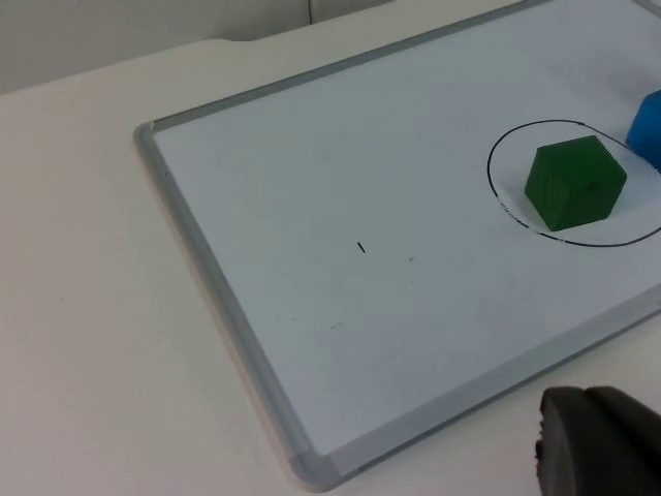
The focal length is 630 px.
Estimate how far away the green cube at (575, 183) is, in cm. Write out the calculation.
Actual size ≈ 6.7 cm
Edge pixels: (565, 141), (585, 223)
Size in pixels = √((585 − 565)² + (223 − 141)²) = 84 px
Distance = focal length × actual size / size in pixels = 630 × 6.7 / 84 = 50.2 cm
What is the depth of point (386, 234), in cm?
51.7
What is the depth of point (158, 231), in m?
0.529
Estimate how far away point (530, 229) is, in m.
0.514
